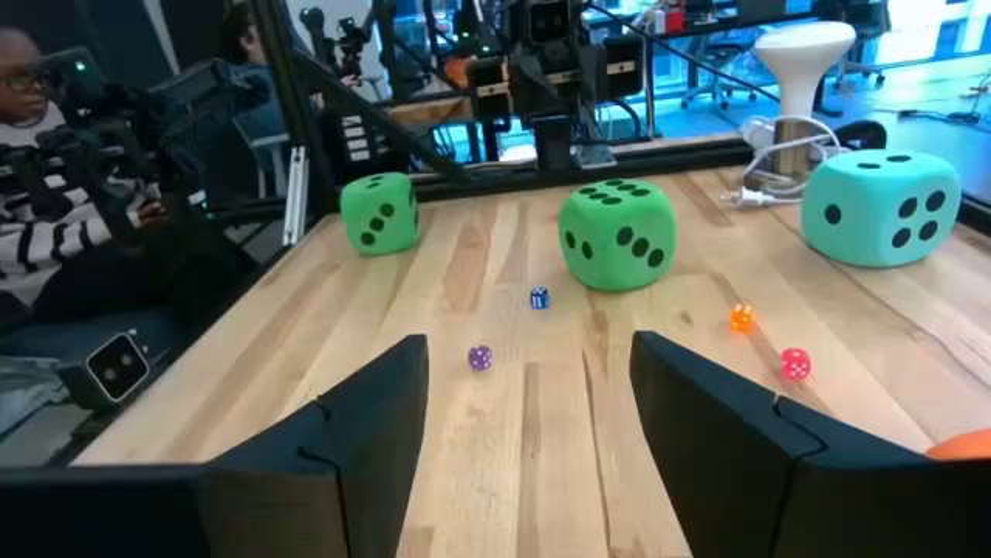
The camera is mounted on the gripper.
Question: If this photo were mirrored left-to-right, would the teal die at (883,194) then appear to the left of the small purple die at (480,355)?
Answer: yes

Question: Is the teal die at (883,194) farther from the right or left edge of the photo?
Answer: left

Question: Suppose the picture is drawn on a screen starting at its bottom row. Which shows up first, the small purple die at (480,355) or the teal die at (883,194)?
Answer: the small purple die

